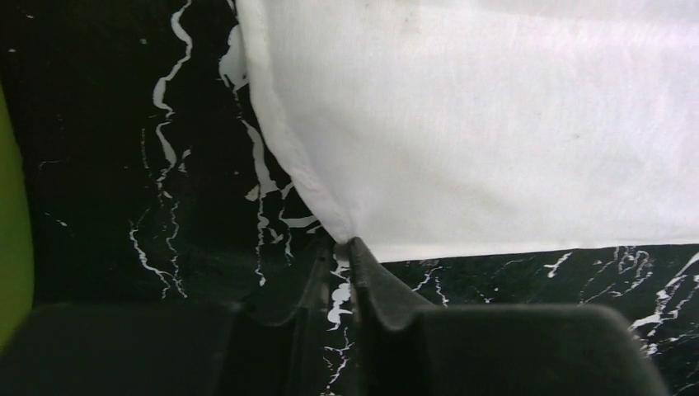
From the camera, how far is point (697, 207)? I need it in cm. Number only.

14.6

Guess how far point (640, 310) is from the lens. I need it in cm. Number only.

18.8

Tell me the distance between the camera and point (140, 17). I need it in cm. Number only.

10.0

Distance of point (529, 91) from the lens? I need it in cm. Number only.

11.7

Please verify whether the lens is less than 7.4 centimeters from point (288, 236). Yes or no?

No.

